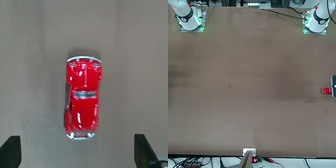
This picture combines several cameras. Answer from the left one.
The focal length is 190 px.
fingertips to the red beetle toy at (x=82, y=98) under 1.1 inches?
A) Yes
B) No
B)
